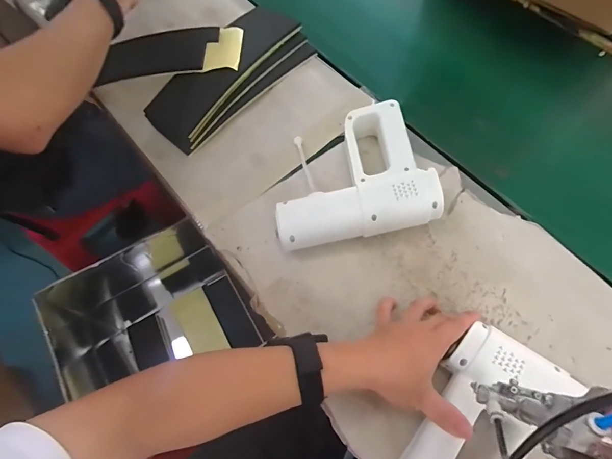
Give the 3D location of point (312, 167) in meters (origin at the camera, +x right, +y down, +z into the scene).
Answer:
(0.010, -0.093, 0.556)

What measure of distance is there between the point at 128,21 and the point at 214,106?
17.1cm

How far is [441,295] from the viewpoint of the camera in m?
0.47

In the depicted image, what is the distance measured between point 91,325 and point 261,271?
0.81 m

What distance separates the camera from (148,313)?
119.0cm

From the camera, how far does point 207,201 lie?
53.9 centimetres

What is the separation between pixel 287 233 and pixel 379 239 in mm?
127

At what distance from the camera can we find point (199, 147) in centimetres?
58.3

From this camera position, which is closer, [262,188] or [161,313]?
[262,188]

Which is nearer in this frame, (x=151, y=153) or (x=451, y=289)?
(x=451, y=289)

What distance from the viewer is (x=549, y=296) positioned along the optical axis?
45.5cm

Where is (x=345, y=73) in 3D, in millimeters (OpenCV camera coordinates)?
(68, -274, 651)

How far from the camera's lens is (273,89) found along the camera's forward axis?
2.060ft

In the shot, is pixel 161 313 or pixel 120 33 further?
pixel 161 313

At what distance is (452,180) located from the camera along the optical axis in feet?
1.73

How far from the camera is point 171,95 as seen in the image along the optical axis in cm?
59.8

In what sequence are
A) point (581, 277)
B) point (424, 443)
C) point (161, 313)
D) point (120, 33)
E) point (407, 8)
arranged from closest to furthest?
point (424, 443) < point (581, 277) < point (120, 33) < point (407, 8) < point (161, 313)

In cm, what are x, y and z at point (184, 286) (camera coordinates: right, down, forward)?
(-40.2, 18.9, 122.7)

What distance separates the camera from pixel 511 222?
0.50m

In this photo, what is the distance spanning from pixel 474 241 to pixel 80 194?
772 mm

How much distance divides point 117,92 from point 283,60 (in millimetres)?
290

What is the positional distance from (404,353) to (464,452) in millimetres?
140

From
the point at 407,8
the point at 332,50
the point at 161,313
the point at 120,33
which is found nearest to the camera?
the point at 120,33
